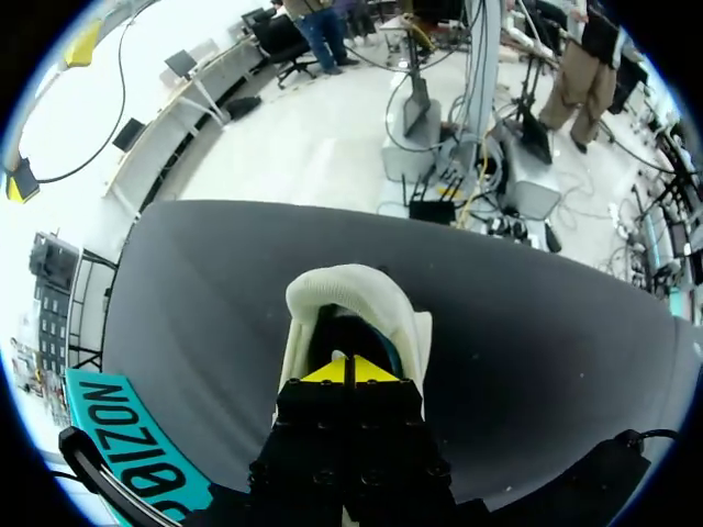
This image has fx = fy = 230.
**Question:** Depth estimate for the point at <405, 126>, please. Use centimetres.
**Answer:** approx. 79.5 cm

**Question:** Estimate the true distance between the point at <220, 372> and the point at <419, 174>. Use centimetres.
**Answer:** approx. 93.7 cm

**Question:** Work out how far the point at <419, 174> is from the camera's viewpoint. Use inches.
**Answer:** approx. 34.4 in

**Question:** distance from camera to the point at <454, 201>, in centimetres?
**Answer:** approx. 88.9 cm

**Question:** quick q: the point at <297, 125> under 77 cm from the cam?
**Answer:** no

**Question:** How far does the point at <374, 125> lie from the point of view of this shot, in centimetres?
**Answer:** approx. 131.1 cm

